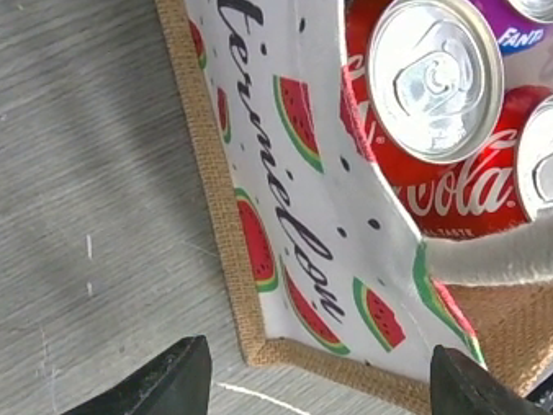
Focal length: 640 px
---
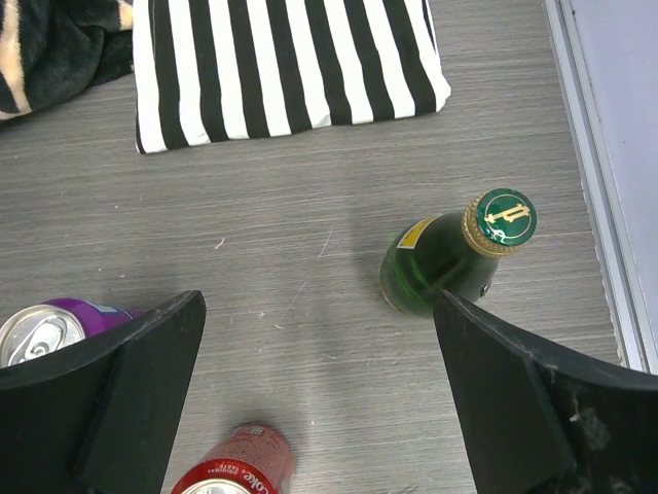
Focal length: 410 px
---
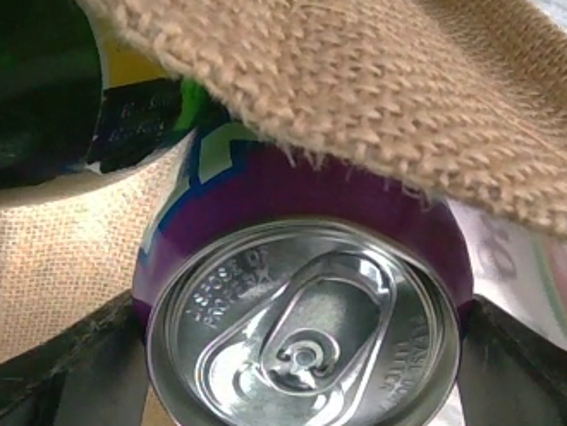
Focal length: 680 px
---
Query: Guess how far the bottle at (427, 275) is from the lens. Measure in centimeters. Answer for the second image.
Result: Around 22.5 cm.
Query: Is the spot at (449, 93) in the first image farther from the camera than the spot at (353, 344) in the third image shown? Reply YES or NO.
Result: YES.
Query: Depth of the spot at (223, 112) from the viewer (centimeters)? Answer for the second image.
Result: Around 36.0 cm.
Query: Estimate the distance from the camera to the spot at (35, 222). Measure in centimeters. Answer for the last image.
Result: Around 23.4 cm.
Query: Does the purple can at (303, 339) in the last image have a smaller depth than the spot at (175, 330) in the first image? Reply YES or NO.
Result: YES.
